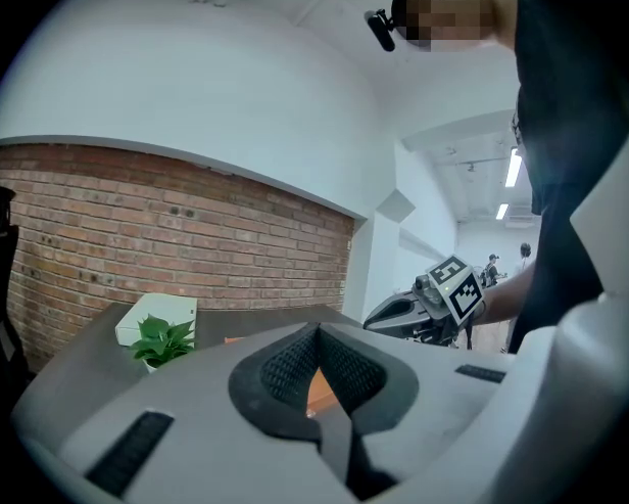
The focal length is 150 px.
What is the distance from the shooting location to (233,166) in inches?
23.13

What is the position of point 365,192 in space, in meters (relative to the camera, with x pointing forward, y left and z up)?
(1.080, -0.379, 0.446)

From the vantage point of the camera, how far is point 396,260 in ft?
4.195

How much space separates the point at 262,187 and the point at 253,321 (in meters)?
0.698

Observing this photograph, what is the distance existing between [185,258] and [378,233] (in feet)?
3.980

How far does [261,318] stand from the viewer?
72.5cm

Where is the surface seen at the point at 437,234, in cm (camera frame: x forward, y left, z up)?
(227.4, -217.1, 29.9)

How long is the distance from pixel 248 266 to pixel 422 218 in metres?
2.112

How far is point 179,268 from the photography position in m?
0.586

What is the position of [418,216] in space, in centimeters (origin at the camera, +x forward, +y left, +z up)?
(169.3, -130.6, 44.9)

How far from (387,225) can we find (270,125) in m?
1.077

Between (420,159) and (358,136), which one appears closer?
(358,136)

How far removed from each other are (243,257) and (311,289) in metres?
0.501

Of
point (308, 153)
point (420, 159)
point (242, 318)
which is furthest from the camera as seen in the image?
point (420, 159)

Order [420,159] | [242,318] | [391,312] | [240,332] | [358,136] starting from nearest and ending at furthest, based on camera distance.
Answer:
[391,312], [240,332], [242,318], [358,136], [420,159]

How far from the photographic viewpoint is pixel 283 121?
2.210 feet

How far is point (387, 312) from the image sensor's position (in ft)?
0.853

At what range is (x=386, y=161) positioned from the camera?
997 millimetres

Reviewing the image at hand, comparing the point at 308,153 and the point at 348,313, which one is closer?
the point at 308,153

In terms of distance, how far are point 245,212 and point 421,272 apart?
2623mm

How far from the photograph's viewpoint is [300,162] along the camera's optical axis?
0.760m

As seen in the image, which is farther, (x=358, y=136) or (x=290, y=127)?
(x=358, y=136)

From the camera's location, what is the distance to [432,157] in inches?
81.52
